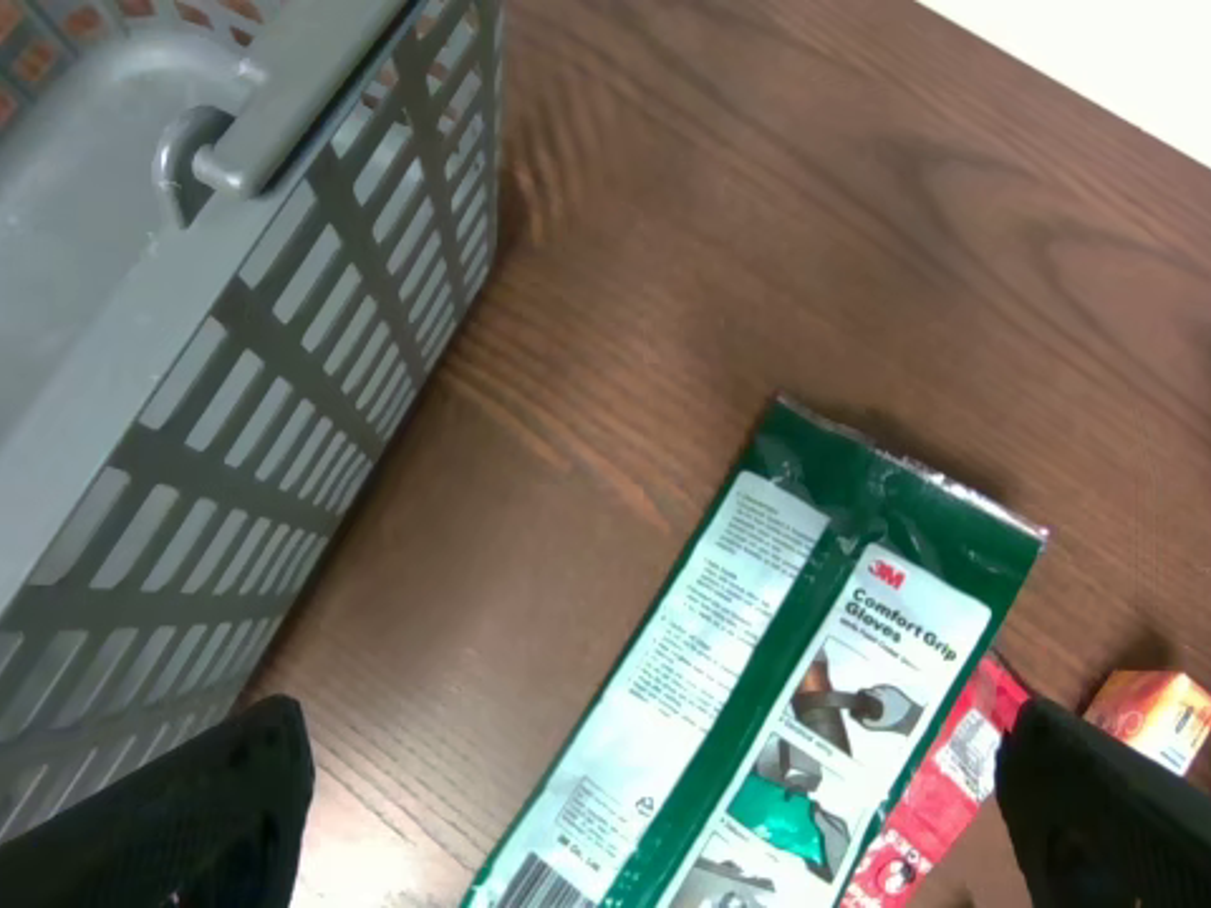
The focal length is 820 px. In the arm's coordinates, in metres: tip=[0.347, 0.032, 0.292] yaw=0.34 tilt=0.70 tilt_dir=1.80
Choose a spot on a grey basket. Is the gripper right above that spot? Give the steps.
Grey basket: at (276, 180)
Going straight down, the gripper lands at: (578, 678)
Offset right in the picture ≈ -0.072 m
Offset up in the picture ≈ 0.106 m
Picture right, in the arm's axes = (cos(yaw), sin(yaw)) = (cos(0.34), sin(0.34)) = (0.943, 0.333)
Picture up, in the arm's axes = (-sin(yaw), cos(yaw)) = (-0.333, 0.943)
Move = offset right × picture right + offset up × picture up = -0.072 × (0.943, 0.333) + 0.106 × (-0.333, 0.943) = (-0.103, 0.076) m
Target = tip + move = (0.347, 0.032) + (-0.103, 0.076) = (0.244, 0.108) m
Distance to move = √((-0.103)² + 0.076²) = 0.128 m
Lined up (within 0.02 m)? 0.128 ≥ 0.02, so no
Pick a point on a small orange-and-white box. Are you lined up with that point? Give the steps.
Small orange-and-white box: at (1156, 710)
Going straight down, the gripper lands at: (578, 678)
Offset right in the picture ≈ 0.250 m
Offset up in the picture ≈ -0.010 m
Picture right, in the arm's axes = (cos(yaw), sin(yaw)) = (cos(0.34), sin(0.34)) = (0.943, 0.333)
Picture up, in the arm's axes = (-sin(yaw), cos(yaw)) = (-0.333, 0.943)
Move = offset right × picture right + offset up × picture up = 0.250 × (0.943, 0.333) + (-0.010) × (-0.333, 0.943) = (0.239, 0.074) m
Target = tip + move = (0.347, 0.032) + (0.239, 0.074) = (0.586, 0.106) m
Distance to move = √(0.239² + 0.074²) = 0.250 m
Lined up (within 0.02 m)? 0.250 ≥ 0.02, so no
